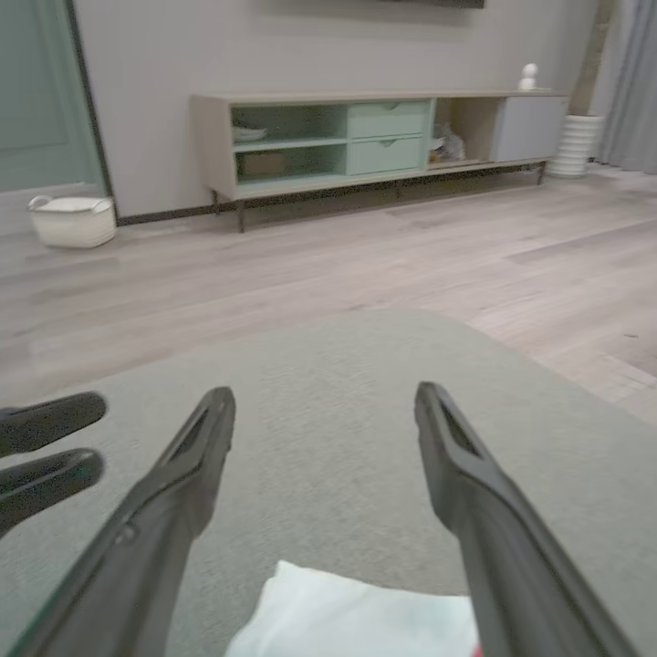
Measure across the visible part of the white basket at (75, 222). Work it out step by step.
Actual span ≈ 31.2 cm
Opposite edges: (31, 221), (115, 223)
Span in pixels = √((115 - 31)² + (223 - 221)²) = 84 px
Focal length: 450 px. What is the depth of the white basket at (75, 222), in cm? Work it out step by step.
Distance from the camera = focal length × actual span / span in pixels = 450 × 31.2 / 84 = 167.1 cm
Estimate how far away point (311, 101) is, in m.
1.798
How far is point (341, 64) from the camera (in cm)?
205.5
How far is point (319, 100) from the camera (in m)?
1.801
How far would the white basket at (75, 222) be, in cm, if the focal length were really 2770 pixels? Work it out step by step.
Distance from the camera = focal length × actual span / span in pixels = 2770 × 31.2 / 84 = 1028.9 cm
